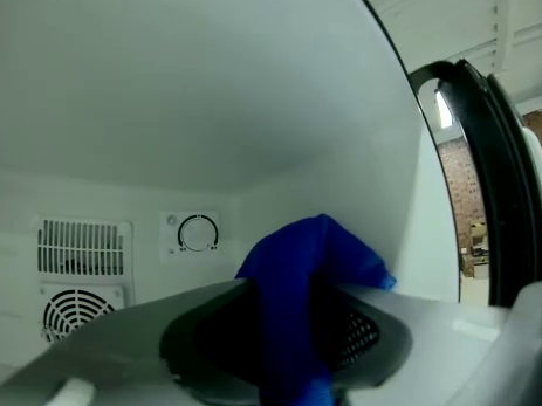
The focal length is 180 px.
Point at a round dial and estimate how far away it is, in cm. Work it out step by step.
Pixel: (197, 233)
Edge pixels: (178, 233), (217, 233)
Apparent size = 217 - 178 = 39 px
Actual size ~ 4.3 cm
Depth = focal length * actual size / apparent size = 180 * 4.3 / 39 = 19.8 cm
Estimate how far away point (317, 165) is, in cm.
13.0
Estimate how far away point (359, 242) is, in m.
0.104
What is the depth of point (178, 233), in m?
0.171
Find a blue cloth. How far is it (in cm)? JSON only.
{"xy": [309, 248], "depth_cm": 10.1}
